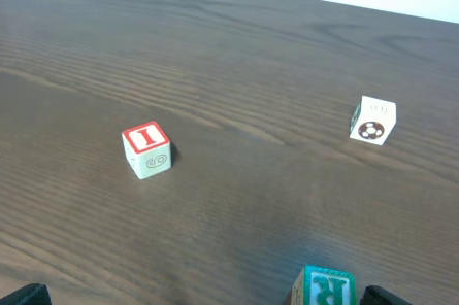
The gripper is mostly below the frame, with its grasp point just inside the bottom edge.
What advance is still needed to bring the fingertips level with the cube at (374, 117) (millimetres)?
around 219 mm
does the block at (324, 300) fall within 200 mm of gripper tips
yes
Sideways distance, fingertips to the cube at (374, 117) (millimetres)?
152 mm right
